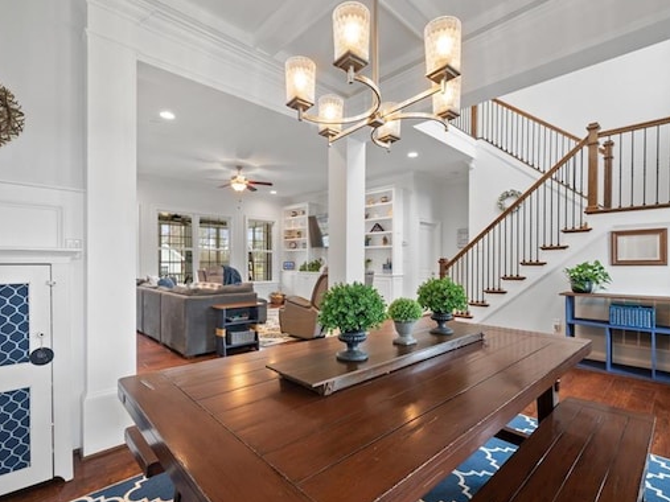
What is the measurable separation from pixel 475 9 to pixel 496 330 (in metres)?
2.32

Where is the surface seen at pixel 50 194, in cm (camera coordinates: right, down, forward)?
(-169, -33, 215)

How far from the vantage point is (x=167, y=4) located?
2.49 metres

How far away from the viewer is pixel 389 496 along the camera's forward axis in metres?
0.65

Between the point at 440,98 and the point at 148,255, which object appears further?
the point at 148,255

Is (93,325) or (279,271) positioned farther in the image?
(279,271)

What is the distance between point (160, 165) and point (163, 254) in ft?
6.92

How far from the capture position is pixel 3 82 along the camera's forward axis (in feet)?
6.81

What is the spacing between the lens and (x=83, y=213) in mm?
2223

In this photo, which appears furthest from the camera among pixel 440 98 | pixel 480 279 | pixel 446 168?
pixel 446 168

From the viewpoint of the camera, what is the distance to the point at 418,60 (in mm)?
3108

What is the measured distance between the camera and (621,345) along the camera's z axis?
143 inches

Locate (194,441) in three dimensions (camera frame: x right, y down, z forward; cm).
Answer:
(-34, 47, 85)

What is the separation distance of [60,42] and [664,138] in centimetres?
654

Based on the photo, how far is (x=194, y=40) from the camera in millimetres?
2795

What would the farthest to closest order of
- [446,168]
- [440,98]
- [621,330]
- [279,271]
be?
[279,271] > [446,168] > [621,330] > [440,98]

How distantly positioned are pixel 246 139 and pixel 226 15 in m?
2.08

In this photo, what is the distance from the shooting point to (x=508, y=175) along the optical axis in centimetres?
546

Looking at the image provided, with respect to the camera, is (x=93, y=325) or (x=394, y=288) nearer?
(x=93, y=325)

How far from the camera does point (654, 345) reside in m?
3.23

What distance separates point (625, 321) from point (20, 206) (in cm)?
504

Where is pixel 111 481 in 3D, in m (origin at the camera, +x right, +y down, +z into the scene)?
(-1.20, 1.25, 1.88)

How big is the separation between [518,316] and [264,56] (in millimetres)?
4217
